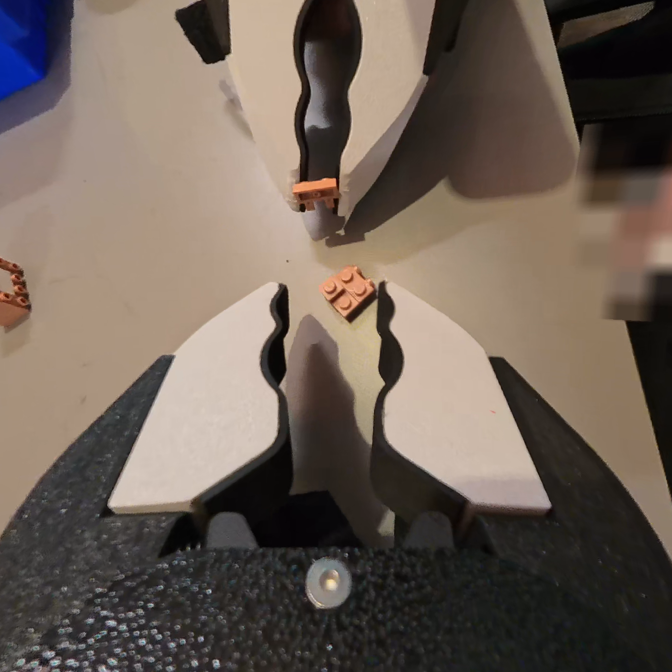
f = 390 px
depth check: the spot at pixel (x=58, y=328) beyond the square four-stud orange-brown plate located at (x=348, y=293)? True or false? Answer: true
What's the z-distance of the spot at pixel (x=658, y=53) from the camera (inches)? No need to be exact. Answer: I'd say 9 inches.
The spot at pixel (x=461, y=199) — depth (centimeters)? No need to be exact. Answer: 16 centimeters from the camera.
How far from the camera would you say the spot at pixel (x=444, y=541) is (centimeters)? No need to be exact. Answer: It's about 6 centimeters away.
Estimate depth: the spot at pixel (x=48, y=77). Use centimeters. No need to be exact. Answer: It's 25 centimeters away.
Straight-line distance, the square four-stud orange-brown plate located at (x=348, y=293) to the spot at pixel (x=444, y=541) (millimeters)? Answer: Close to 107 millimeters.
